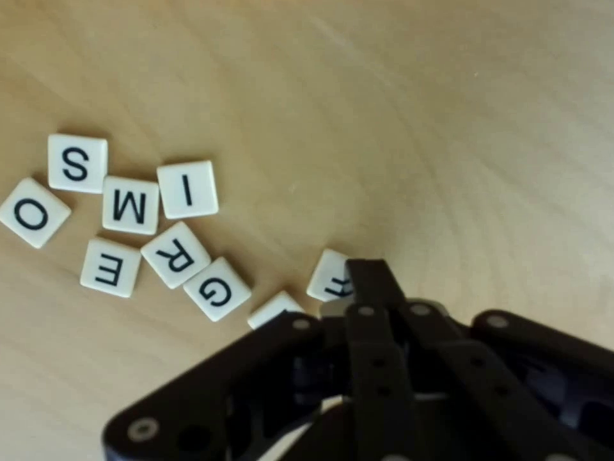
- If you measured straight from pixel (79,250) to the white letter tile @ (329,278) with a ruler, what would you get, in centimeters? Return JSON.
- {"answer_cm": 9.2}
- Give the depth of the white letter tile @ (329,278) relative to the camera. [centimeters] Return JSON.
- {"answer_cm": 17.4}
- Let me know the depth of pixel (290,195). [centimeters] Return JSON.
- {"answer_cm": 16.8}
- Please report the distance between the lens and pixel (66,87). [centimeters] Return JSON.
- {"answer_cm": 15.3}
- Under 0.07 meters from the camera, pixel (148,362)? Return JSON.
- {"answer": false}
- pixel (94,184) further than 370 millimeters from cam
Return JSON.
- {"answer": false}
